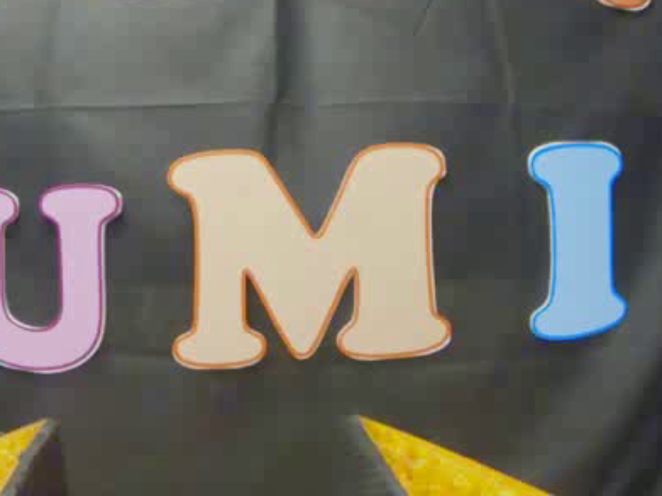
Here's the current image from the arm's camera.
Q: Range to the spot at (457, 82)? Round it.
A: 70 cm
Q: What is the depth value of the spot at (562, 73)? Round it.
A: 72 cm
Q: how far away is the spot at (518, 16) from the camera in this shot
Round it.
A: 72 cm
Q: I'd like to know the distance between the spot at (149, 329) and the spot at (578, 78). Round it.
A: 71 cm
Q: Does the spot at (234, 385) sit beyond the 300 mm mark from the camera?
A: yes
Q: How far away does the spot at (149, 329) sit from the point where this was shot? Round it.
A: 65 cm
